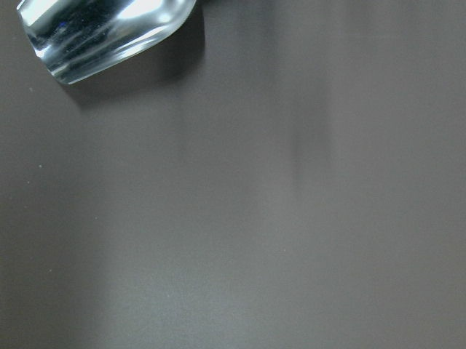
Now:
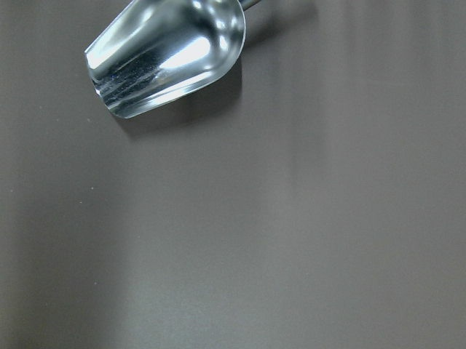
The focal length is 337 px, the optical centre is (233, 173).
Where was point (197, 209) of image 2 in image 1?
[160, 184]
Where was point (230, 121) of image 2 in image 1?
[193, 84]
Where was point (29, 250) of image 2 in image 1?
out of view
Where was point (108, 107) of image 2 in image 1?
[51, 72]
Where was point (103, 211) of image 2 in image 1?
[54, 191]
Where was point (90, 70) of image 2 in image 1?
[26, 28]
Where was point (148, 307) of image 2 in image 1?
[111, 293]
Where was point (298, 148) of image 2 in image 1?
[272, 113]
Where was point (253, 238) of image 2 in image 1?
[223, 214]
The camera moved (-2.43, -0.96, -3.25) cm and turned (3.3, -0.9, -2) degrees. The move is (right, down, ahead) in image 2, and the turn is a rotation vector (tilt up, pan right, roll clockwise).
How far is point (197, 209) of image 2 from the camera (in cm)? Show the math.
Same point in image 1: (160, 184)
Lens distortion: small
Without the rotation = (160, 184) rotated by (-3.3, 0.9, 2) degrees = (165, 201)
Shift in x = 165 - 197 = -32 px
Pixels from centre = 165 - 233 = -68 px
Depth = (focal length * move right - pixels from centre * move ahead) / shift = (337 * (-2.43) - (-68) * (-3.25)) / (-32) = (-818.91 - 221) / (-32) = -1039.91 / (-32) = 32.5 cm
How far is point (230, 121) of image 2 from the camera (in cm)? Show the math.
Same point in image 1: (193, 84)
Lens distortion: small
Without the rotation = (193, 84) rotated by (-3.3, 0.9, 2) degrees = (202, 103)
Shift in x = 202 - 230 = -28 px
Pixels from centre = 202 - 233 = -31 px
Depth = (focal length * move right - pixels from centre * move ahead) / shift = (337 * (-2.43) - (-31) * (-3.25)) / (-28) = (-818.91 - 100.75) / (-28) = -919.66 / (-28) = 32.8 cm
